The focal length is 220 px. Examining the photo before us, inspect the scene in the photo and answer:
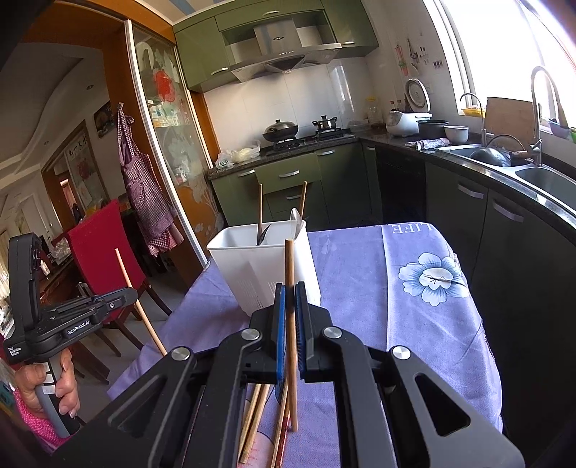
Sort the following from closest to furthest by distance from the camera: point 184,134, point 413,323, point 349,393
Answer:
1. point 349,393
2. point 413,323
3. point 184,134

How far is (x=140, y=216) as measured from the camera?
1.154 metres

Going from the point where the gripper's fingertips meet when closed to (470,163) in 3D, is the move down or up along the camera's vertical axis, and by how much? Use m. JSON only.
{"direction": "up", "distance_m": 0.293}

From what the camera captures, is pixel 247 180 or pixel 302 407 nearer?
pixel 302 407

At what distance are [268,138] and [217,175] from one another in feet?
1.778

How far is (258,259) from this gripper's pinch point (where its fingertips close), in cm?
16.1

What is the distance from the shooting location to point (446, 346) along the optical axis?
217 mm

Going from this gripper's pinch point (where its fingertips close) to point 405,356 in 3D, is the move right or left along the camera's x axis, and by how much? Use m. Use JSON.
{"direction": "right", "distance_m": 0.042}

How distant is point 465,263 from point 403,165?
1.984 ft

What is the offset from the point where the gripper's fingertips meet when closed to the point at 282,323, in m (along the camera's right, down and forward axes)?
(-0.003, 0.001, -0.037)

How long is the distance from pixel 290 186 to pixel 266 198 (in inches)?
9.98

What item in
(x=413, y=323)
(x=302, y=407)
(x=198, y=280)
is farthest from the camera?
(x=198, y=280)

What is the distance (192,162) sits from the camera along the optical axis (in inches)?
59.27

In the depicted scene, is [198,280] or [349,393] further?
[198,280]

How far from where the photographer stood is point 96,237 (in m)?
0.845

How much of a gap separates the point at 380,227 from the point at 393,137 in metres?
1.076

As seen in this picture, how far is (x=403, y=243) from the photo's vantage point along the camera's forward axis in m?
0.442

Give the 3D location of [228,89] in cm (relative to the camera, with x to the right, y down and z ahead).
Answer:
(-58.0, -148.1, 181.1)

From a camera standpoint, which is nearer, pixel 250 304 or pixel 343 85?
pixel 250 304

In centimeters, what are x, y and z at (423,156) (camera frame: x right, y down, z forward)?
(59.9, -35.6, 79.1)

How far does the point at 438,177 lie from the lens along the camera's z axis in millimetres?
731

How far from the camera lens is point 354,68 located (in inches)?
67.36

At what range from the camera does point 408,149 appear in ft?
2.920

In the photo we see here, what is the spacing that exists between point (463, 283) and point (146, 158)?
1508 mm

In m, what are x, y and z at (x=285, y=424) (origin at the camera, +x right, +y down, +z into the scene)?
(-0.001, 0.223, 0.195)

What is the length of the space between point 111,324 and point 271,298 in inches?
50.47

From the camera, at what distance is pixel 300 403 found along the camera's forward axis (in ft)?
0.726
